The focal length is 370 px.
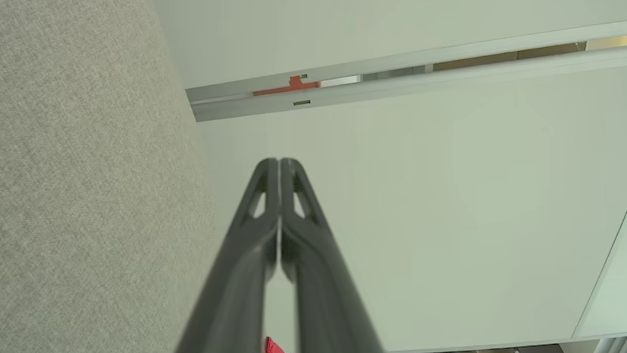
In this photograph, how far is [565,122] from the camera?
32.20 inches

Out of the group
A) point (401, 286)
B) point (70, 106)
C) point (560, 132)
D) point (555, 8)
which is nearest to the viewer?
point (70, 106)

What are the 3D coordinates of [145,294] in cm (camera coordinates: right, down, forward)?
(-12.8, 9.0, 27.7)

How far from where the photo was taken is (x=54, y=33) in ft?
0.653

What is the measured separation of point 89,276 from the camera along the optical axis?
0.711 feet

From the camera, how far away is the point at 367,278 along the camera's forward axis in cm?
108.7

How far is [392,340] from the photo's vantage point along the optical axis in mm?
1269

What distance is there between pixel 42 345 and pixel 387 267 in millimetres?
963

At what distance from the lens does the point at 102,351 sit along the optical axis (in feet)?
0.738

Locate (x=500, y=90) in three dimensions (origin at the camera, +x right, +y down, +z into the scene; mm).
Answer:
(370, -172, 772)

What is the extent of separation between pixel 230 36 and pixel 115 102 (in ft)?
1.550

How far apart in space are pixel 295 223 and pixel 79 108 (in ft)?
0.673

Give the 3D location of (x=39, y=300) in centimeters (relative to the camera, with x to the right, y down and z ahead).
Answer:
(-14.1, 6.5, 17.8)

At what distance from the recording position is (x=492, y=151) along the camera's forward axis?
853 mm

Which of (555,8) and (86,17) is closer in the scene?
(86,17)

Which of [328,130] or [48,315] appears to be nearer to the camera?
[48,315]

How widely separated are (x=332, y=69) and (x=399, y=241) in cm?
50.3

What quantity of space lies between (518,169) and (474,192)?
10.4 centimetres

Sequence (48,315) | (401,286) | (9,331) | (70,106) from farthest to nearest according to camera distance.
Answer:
(401,286), (70,106), (48,315), (9,331)

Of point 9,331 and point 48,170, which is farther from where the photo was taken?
point 48,170

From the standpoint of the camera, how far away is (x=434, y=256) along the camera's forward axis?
104.4cm

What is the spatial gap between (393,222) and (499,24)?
0.495 meters

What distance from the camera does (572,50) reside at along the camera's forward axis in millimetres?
731
